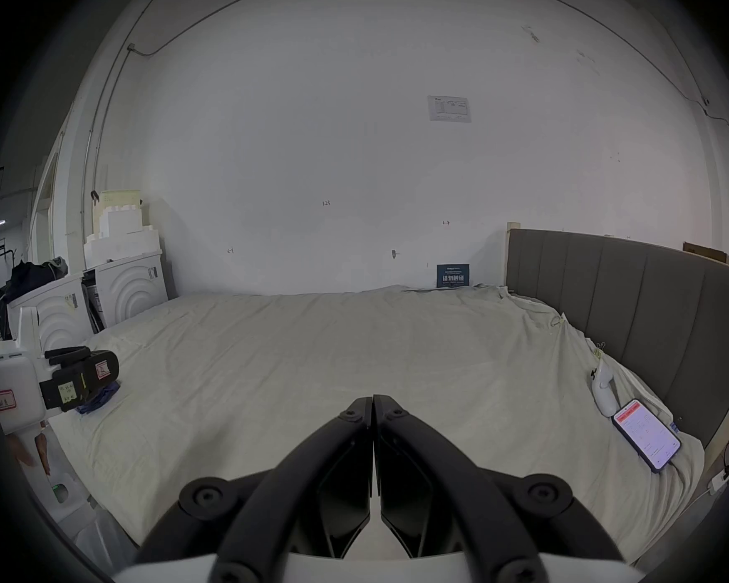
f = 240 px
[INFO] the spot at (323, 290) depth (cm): 129
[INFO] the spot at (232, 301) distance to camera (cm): 113
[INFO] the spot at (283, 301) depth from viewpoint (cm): 106
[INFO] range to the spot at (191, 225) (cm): 129
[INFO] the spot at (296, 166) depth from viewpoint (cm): 113
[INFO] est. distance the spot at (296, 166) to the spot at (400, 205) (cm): 59
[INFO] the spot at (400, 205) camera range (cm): 113
